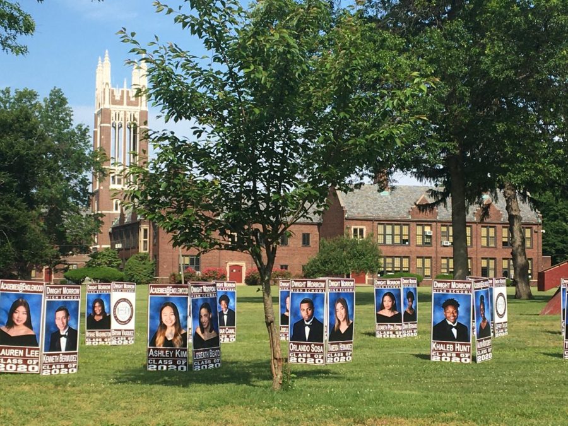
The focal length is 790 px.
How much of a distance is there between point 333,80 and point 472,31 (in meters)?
25.4

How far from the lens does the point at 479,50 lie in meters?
33.9

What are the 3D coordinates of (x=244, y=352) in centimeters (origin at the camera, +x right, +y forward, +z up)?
(-92, 1852, -325)

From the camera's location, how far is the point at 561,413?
10.5 metres

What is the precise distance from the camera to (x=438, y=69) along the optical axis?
33.5 meters

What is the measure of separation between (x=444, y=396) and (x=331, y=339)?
363 centimetres

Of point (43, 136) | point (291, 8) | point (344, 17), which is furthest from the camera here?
point (43, 136)

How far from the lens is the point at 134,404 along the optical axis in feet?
37.6

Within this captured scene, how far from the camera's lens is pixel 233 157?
493 inches

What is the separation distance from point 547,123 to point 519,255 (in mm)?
14150

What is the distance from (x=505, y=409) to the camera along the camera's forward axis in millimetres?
10820

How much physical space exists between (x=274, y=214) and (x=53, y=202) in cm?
5441

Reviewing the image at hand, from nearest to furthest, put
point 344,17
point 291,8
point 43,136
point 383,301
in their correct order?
point 291,8 < point 344,17 < point 383,301 < point 43,136

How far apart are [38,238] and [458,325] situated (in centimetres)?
3364

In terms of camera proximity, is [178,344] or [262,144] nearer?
[262,144]

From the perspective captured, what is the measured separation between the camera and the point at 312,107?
12.6 m

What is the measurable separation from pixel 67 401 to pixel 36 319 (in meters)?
3.07

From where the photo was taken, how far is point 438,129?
35125 millimetres

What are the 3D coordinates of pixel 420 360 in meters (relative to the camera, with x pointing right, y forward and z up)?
(2.87, 16.67, -3.09)

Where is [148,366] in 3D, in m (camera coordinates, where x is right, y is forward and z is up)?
(-2.56, 14.99, -2.90)

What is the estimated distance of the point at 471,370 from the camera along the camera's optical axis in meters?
15.0

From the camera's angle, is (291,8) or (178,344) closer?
(291,8)

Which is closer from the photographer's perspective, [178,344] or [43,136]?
[178,344]
